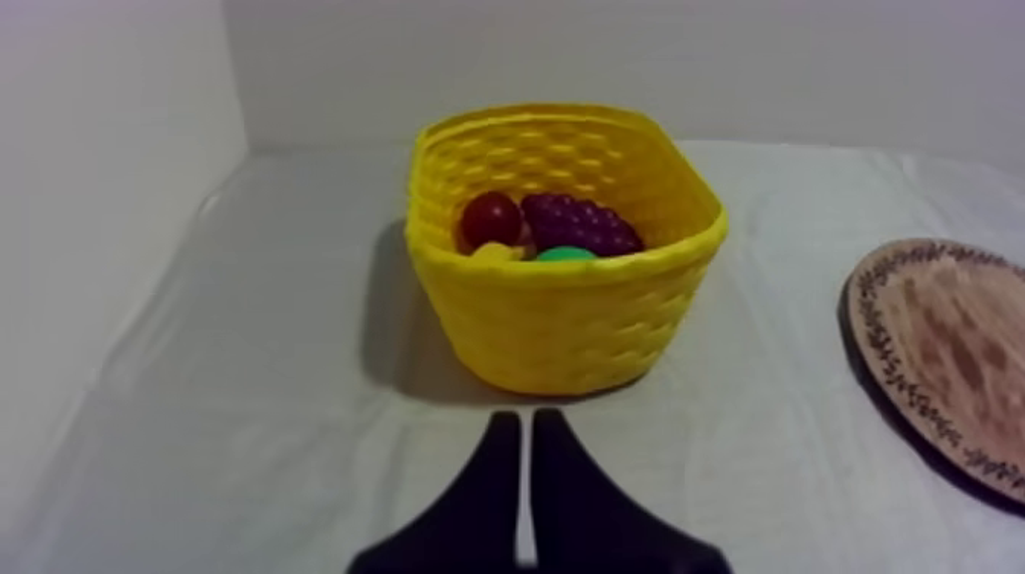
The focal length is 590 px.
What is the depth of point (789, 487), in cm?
30.7
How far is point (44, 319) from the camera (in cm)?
34.2
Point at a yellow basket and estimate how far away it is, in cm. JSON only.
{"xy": [560, 327], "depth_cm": 31.9}
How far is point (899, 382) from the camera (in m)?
0.355
